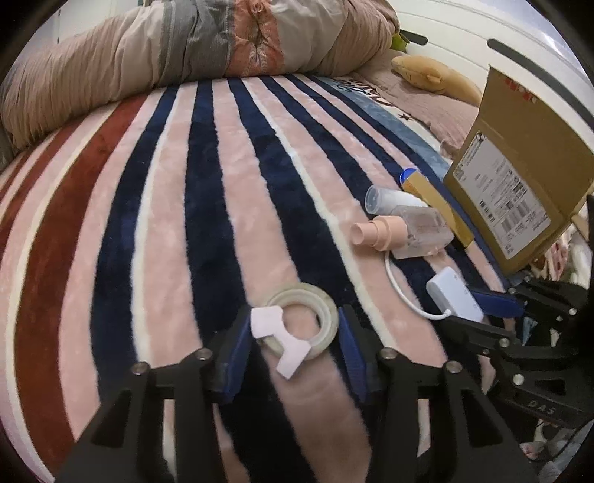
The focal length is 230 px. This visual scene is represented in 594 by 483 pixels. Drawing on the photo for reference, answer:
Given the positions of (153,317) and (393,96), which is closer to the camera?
(153,317)

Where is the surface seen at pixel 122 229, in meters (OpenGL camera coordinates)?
(-0.129, 0.016, -0.132)

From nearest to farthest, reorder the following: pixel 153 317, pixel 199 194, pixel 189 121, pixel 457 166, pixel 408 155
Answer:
pixel 153 317 → pixel 199 194 → pixel 457 166 → pixel 189 121 → pixel 408 155

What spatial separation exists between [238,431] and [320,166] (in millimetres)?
218

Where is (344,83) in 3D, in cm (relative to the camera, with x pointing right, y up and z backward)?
(12.8, 44.5, -47.6)

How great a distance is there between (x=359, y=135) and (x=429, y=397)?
0.985 feet

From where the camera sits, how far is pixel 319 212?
0.563 ft

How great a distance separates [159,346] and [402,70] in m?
0.628

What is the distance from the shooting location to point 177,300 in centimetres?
11.4

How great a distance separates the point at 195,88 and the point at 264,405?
1.662 feet

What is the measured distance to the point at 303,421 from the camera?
0.090 metres

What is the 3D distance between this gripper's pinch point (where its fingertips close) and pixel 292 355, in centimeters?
3.1

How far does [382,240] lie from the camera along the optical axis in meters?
0.143

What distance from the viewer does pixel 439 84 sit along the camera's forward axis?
0.327m

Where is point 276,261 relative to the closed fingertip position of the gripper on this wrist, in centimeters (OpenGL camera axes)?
(-1.2, 2.8, -1.0)

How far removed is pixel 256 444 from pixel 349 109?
1.475 feet

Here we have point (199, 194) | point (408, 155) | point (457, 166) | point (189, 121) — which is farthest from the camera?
point (408, 155)

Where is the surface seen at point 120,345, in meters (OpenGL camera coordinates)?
(-0.098, -0.053, -0.090)

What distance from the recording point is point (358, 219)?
175 mm

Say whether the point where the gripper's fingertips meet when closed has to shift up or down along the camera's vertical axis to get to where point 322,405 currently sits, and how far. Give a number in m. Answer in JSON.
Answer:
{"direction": "down", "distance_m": 0.044}

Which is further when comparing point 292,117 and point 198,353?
point 292,117

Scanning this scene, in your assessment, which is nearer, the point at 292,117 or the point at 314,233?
the point at 314,233

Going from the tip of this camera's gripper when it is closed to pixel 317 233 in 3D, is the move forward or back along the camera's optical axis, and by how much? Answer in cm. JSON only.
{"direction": "forward", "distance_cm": 2.8}

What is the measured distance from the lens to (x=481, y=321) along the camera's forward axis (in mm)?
120

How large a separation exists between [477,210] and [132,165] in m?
0.384

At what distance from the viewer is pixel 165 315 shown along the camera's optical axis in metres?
0.108

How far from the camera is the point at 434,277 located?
0.456ft
